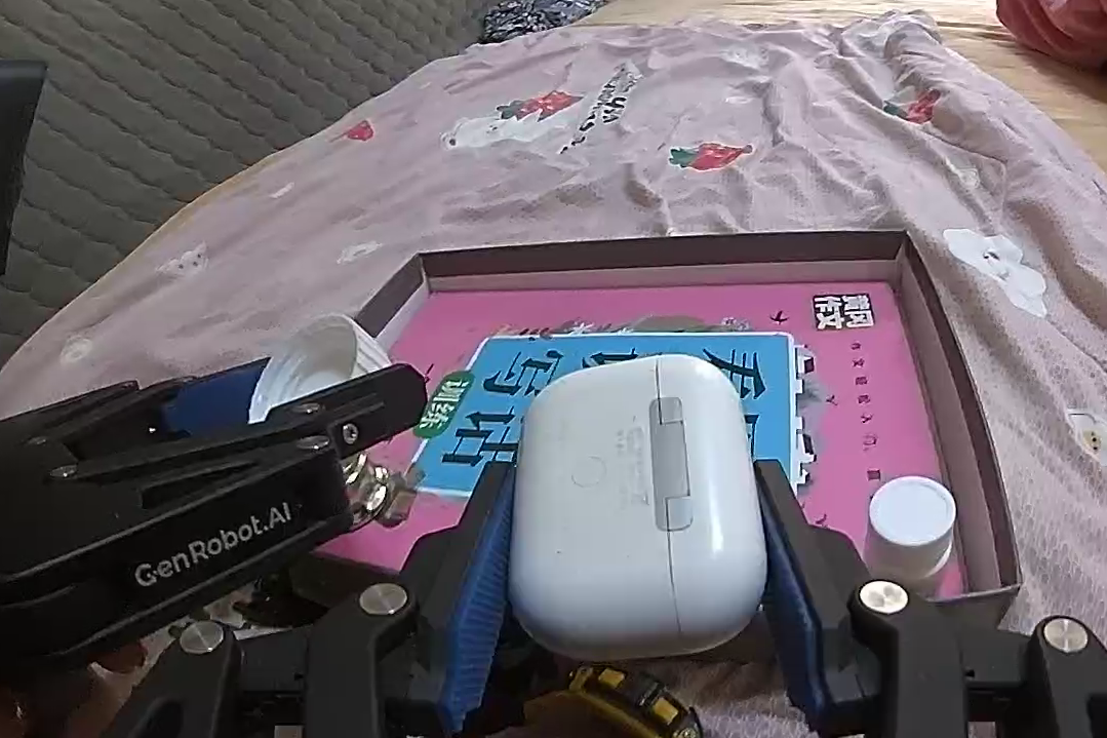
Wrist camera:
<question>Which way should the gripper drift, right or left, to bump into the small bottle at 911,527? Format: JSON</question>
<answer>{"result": "right"}</answer>
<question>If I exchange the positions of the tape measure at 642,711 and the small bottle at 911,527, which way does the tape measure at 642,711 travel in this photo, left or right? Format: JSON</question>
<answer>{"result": "right"}</answer>
